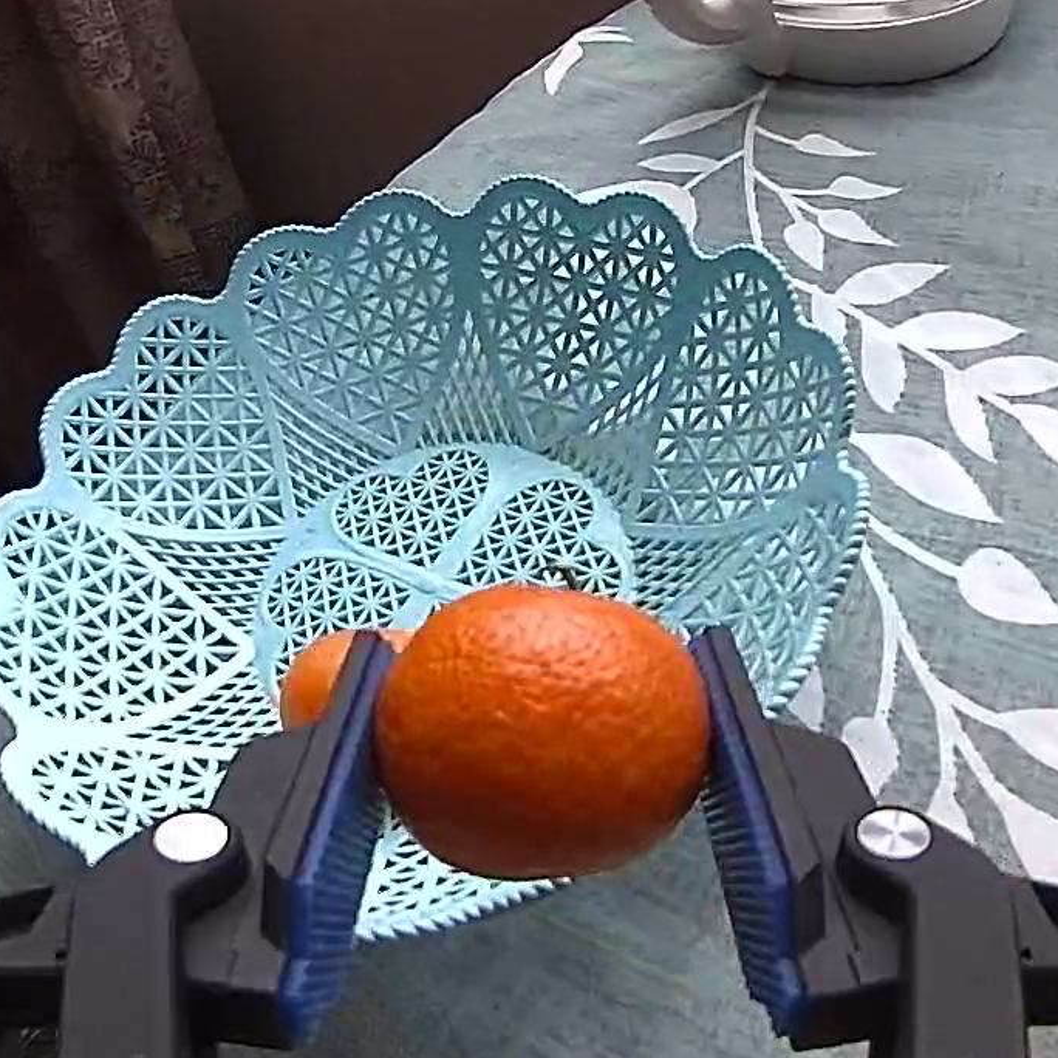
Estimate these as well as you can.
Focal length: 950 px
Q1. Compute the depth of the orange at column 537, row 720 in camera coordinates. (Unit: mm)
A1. Approximately 93 mm

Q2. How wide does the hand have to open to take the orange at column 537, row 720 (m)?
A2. Approximately 0.036 m

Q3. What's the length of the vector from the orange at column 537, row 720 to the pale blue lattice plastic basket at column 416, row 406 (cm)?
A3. Approximately 20.3 cm

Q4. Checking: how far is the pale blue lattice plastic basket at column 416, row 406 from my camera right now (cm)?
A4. Approximately 29.0 cm

